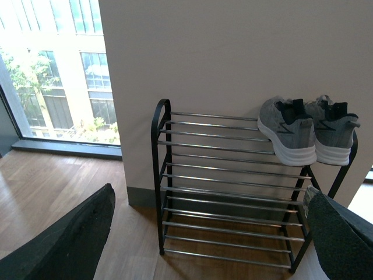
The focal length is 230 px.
Do you know how far the fingertips are from the shoes at (288, 131) (centimeters)?
44 centimeters
